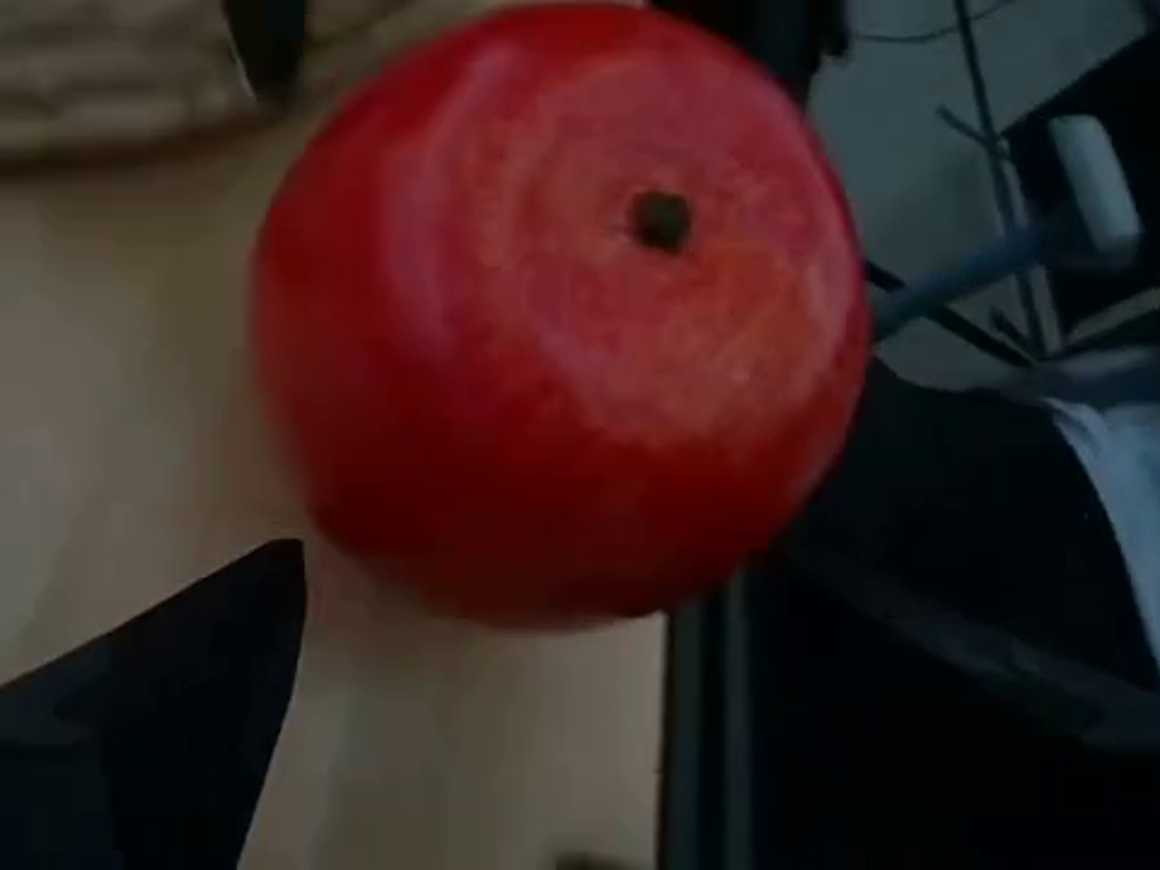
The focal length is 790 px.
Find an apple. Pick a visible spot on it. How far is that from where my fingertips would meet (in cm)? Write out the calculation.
Where the fingertips would meet: at (537, 579), depth ≈ 11.0 cm
Apple: at (561, 308), depth ≈ 8.1 cm
Ahead = object depth - fingertip depth = 8.1 - 11.0 = -2.9 cm
Right of the fingertips ≈ 0.0 cm
Down from the fingertips ≈ -3.3 cm
Total distance = √(ahead² + right² + down²) = √((-2.9)² + 0.0² + (-3.3)²) = 4.4 cm
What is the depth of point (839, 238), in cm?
8.9
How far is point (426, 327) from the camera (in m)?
0.08
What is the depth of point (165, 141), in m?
0.15
